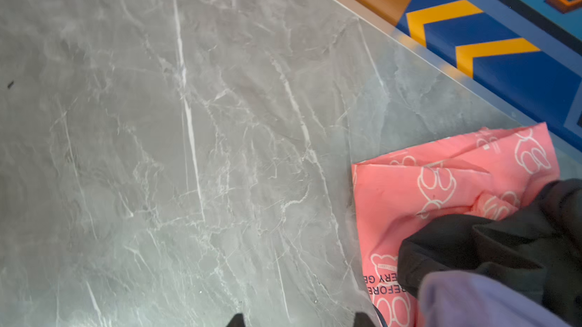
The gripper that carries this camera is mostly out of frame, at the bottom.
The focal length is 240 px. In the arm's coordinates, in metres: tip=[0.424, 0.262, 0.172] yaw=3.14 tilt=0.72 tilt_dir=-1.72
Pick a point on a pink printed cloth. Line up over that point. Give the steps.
Pink printed cloth: pixel (483, 172)
Spot straight below the gripper: (279, 280)
Offset right in the picture ≈ 0.217 m
Offset up in the picture ≈ 0.102 m
Picture right, in the arm's axes = (cos(yaw), sin(yaw)) = (cos(3.14), sin(3.14)) = (-1.000, 0.002)
Picture up, in the arm's axes = (-sin(yaw), cos(yaw)) = (-0.002, -1.000)
Move = offset right × picture right + offset up × picture up = 0.217 × (-1.000, 0.002) + 0.102 × (-0.002, -1.000) = (-0.217, -0.102) m
Target = tip + move = (0.424, 0.262) + (-0.217, -0.102) = (0.207, 0.160) m
Distance to move = √((-0.217)² + (-0.102)²) = 0.240 m
Lined up before moving (within 0.02 m)? 0.240 ≥ 0.02, so no
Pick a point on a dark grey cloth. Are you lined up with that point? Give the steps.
Dark grey cloth: pixel (565, 251)
Spot straight below the gripper: (279, 280)
Offset right in the picture ≈ 0.235 m
Offset up in the picture ≈ 0.024 m
Picture right, in the arm's axes = (cos(yaw), sin(yaw)) = (cos(3.14), sin(3.14)) = (-1.000, 0.002)
Picture up, in the arm's axes = (-sin(yaw), cos(yaw)) = (-0.002, -1.000)
Move = offset right × picture right + offset up × picture up = 0.235 × (-1.000, 0.002) + 0.024 × (-0.002, -1.000) = (-0.235, -0.024) m
Target = tip + move = (0.424, 0.262) + (-0.235, -0.024) = (0.189, 0.238) m
Distance to move = √((-0.235)² + (-0.024)²) = 0.236 m
Lined up (within 0.02 m)? 0.236 ≥ 0.02, so no
